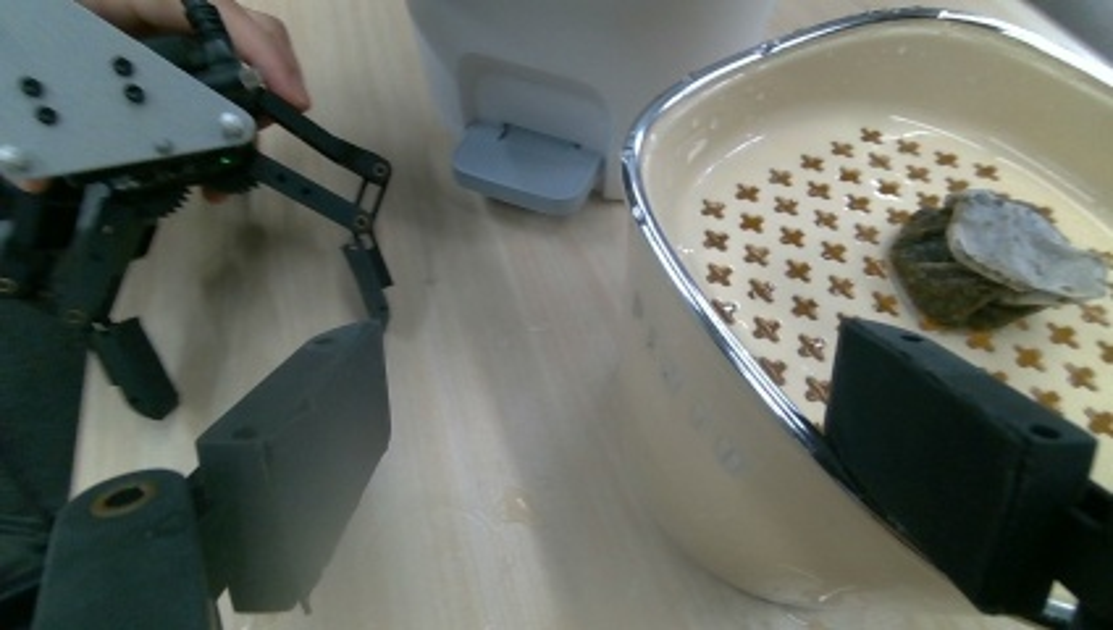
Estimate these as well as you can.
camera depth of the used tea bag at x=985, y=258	12.2cm
